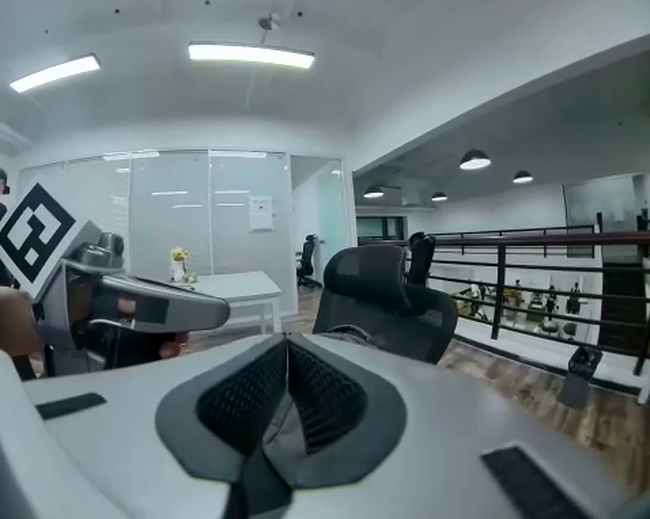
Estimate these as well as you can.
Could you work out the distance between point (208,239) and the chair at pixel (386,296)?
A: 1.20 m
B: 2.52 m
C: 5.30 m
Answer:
B
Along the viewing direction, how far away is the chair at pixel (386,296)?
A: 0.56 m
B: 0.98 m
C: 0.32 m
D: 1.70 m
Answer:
A
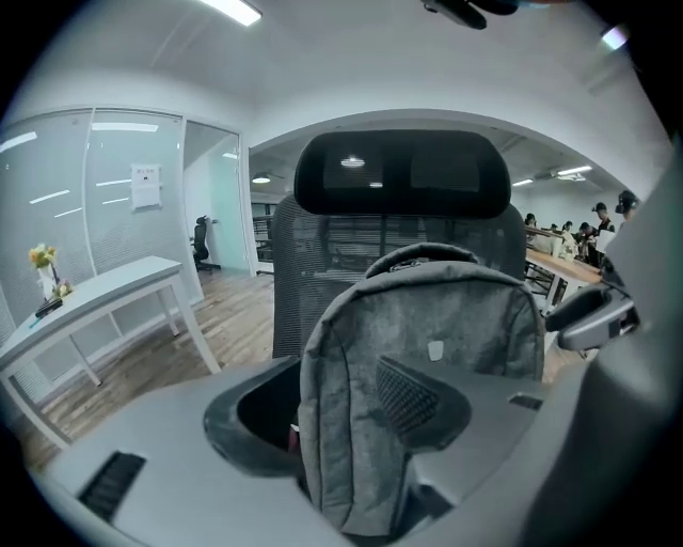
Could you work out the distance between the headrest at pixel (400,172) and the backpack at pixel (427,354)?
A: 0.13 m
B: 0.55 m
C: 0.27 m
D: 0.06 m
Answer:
C
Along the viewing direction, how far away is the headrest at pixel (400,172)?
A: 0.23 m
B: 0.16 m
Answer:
A
